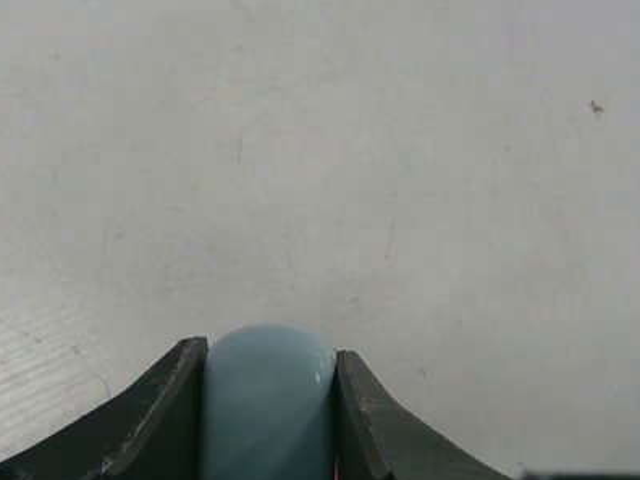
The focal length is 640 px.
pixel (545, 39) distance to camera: 45.9 cm
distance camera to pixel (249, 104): 35.7 cm
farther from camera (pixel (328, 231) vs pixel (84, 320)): pixel (328, 231)
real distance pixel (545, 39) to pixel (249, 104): 23.0 cm
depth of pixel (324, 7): 39.3 cm
